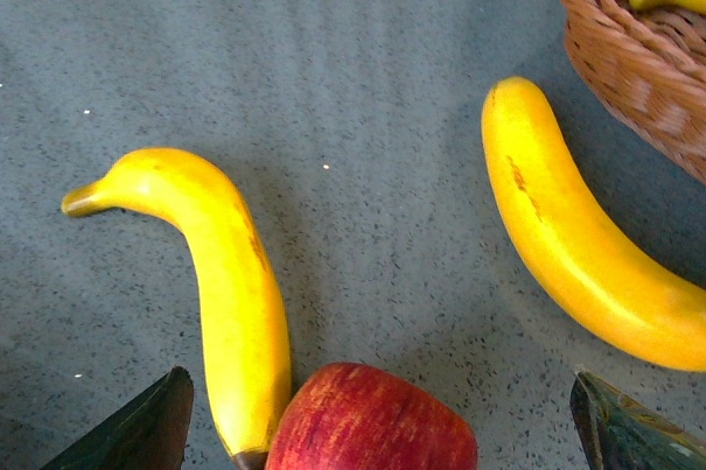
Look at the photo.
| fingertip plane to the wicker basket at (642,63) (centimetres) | 16.8 |
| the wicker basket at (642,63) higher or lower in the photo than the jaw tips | higher |
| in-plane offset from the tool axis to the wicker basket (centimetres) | right 13.9, then up 5.2 |
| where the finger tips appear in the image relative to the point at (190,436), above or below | above |
